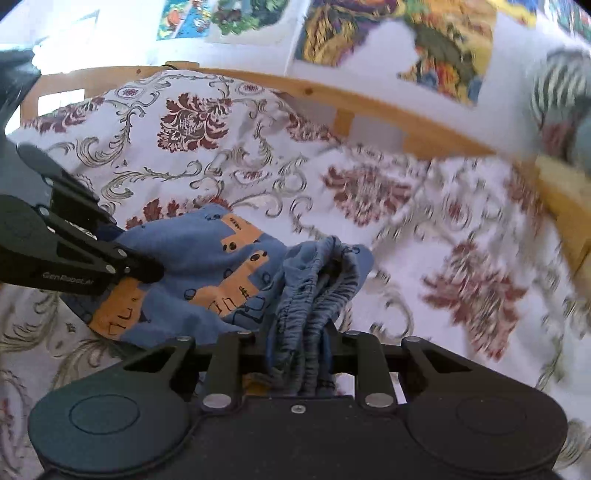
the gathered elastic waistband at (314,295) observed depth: 5 in.
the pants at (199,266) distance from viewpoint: 8 in.
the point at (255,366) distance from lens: 3 in.
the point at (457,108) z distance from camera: 24 in.
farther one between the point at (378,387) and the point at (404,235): The point at (404,235).
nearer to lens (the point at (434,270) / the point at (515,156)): The point at (434,270).
